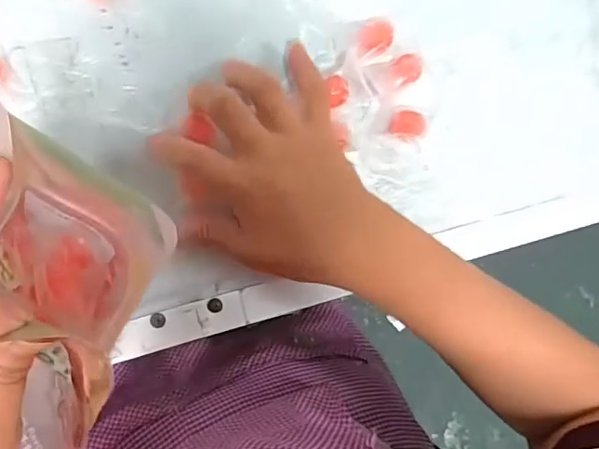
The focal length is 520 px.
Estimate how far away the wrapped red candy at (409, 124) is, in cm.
35.0
